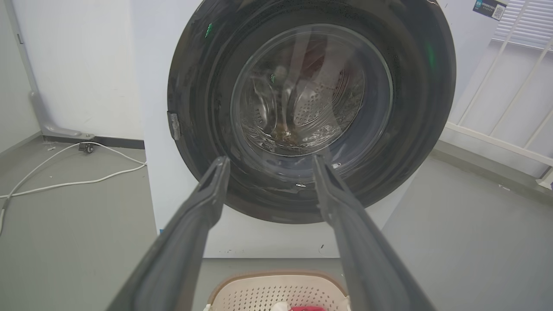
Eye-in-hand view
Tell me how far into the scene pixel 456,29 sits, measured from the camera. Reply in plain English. Seen from the camera, pixel 456,29 lies at a depth of 36.2 cm.
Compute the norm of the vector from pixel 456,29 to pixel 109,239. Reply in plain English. Taking depth into account, pixel 456,29 and pixel 109,239 are 100.1 cm apart.
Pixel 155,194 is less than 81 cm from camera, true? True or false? true
